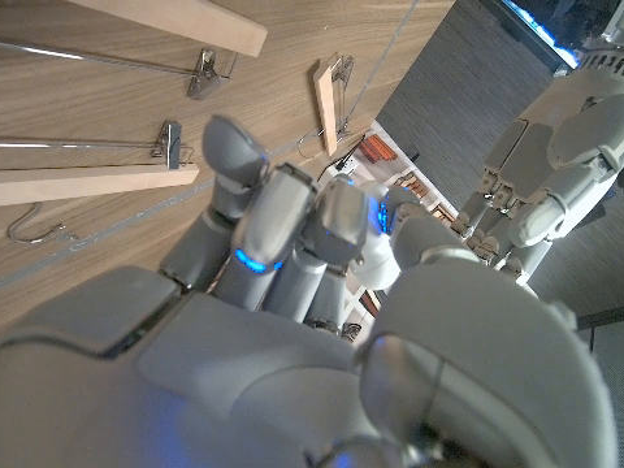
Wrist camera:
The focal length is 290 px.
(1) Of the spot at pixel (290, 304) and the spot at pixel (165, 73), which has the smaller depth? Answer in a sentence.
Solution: Of the spot at pixel (290, 304) and the spot at pixel (165, 73), the camera is closer to the spot at pixel (290, 304).
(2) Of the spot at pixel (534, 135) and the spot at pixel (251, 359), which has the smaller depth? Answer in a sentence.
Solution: Of the spot at pixel (534, 135) and the spot at pixel (251, 359), the camera is closer to the spot at pixel (251, 359).
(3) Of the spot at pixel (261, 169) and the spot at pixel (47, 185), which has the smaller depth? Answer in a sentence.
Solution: Of the spot at pixel (261, 169) and the spot at pixel (47, 185), the camera is closer to the spot at pixel (261, 169).
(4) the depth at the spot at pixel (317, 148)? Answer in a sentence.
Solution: The spot at pixel (317, 148) has a depth from the camera of 72.6cm.
